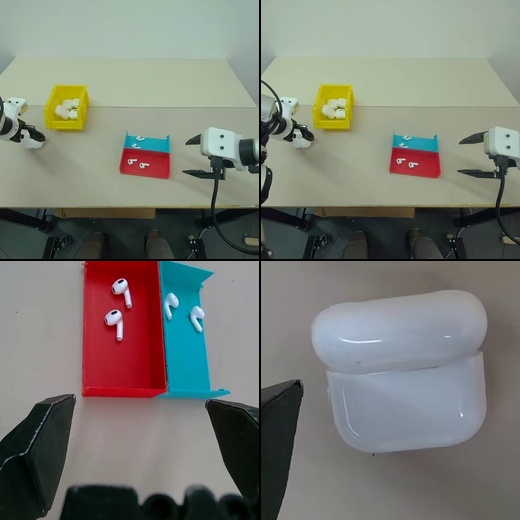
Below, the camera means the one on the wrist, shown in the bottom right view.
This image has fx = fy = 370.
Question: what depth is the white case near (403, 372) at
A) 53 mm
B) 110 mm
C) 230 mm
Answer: B

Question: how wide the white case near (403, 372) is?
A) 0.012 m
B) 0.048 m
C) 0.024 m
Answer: B

